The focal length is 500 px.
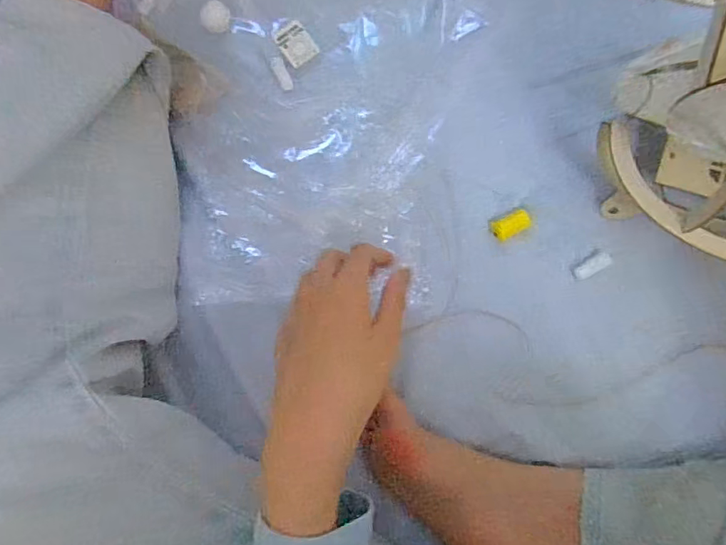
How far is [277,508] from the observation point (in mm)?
278

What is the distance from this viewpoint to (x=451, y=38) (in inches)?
18.72

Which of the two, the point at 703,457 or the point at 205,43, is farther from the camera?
the point at 205,43

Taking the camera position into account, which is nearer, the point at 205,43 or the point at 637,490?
the point at 637,490

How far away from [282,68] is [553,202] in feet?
0.926

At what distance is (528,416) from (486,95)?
0.296 metres

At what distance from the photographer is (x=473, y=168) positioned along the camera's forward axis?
0.467 meters

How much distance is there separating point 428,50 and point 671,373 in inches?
14.34

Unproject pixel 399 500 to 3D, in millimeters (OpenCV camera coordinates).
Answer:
(30, 188, 416)

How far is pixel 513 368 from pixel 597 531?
143 mm

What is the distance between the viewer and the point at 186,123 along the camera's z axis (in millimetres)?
472

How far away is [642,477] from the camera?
419mm

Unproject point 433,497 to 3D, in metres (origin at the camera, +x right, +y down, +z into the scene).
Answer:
(0.060, 0.189, 0.423)

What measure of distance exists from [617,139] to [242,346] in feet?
1.163

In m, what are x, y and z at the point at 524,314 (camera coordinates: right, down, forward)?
(0.144, 0.038, 0.449)

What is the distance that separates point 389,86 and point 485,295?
21.6cm

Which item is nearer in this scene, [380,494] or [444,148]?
[380,494]

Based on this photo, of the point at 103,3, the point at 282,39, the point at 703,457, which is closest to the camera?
the point at 703,457

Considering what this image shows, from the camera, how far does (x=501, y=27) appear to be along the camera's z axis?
0.473m

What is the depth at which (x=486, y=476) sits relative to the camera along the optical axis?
43.2 cm

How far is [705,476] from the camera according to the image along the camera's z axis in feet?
1.335

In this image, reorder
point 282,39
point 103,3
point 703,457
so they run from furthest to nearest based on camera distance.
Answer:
point 103,3
point 282,39
point 703,457

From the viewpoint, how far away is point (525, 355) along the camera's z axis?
17.61 inches
